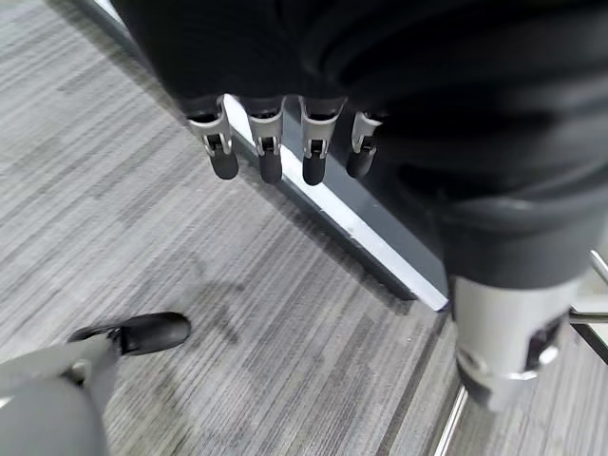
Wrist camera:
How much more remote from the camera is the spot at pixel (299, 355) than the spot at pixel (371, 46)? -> 58.9 centimeters
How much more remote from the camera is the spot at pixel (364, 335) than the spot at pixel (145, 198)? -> 12.6 centimeters
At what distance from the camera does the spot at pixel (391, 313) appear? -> 75.6 centimeters
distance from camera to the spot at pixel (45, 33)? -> 57.0 centimeters
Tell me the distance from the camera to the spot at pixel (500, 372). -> 6.6 centimeters
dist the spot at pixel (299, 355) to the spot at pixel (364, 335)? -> 16.9 centimeters
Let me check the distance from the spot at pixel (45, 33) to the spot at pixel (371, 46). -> 83.5 centimeters
